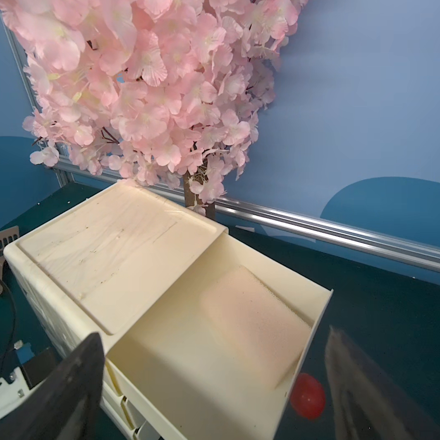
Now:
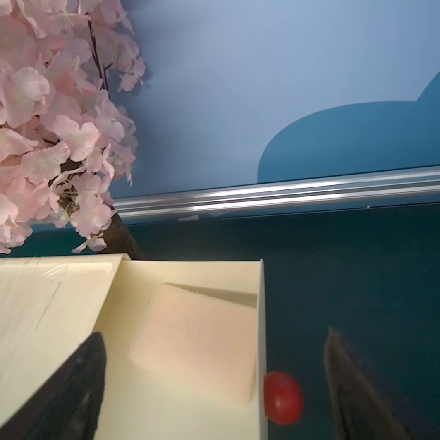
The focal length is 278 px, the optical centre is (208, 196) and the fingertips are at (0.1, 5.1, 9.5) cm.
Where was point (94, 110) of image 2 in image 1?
[247, 114]
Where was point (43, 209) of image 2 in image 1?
[183, 168]
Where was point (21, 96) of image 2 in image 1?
[225, 89]
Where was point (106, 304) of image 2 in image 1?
[203, 254]
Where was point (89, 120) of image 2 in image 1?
[245, 120]
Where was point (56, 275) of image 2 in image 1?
[174, 216]
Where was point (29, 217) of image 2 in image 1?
[180, 169]
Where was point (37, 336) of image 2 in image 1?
[152, 247]
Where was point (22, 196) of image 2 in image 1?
[183, 153]
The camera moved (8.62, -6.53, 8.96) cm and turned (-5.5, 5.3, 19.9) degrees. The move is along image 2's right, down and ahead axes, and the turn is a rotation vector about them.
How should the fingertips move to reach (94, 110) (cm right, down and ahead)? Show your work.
Same point in image 1: (247, 114)
Lens distortion: small
Without the rotation = (247, 114) rotated by (5.5, -5.3, -19.9) degrees = (187, 81)
Shift in x = 187 - 94 = 93 px
Pixels from centre = 187 - 208 = -21 px
Depth = (focal length * move right - pixels from centre * move ahead) / shift = (278 * 8.62 - (-21) * 8.96) / 93 = (2396.36 - (-188.16)) / 93 = 2584.52 / 93 = 27.8 cm
Right of the camera ~ -11.4 cm
Down from the camera ~ -8.0 cm
From the fingertips = (right, down, depth) - fingertips = (-11.4, -8.0, 27.8) - (0.1, 5.1, 9.5) = (-11.5, -13.1, 18.3) cm
Would closing now pinch that exact spot? no
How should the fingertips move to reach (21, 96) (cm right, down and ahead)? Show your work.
Same point in image 1: (225, 89)
Lens distortion: small
Without the rotation = (225, 89) rotated by (5.5, -5.3, -19.9) degrees = (156, 62)
Shift in x = 156 - 21 = 135 px
Pixels from centre = 156 - 208 = -52 px
Depth = (focal length * move right - pixels from centre * move ahead) / shift = (278 * 8.62 - (-52) * 8.96) / 135 = (2396.36 - (-465.92)) / 135 = 2862.28 / 135 = 21.2 cm
Right of the camera ~ -14.3 cm
Down from the camera ~ -7.1 cm
From the fingertips = (right, down, depth) - fingertips = (-14.3, -7.1, 21.2) - (0.1, 5.1, 9.5) = (-14.4, -12.2, 11.7) cm
Would closing now pinch that exact spot? no
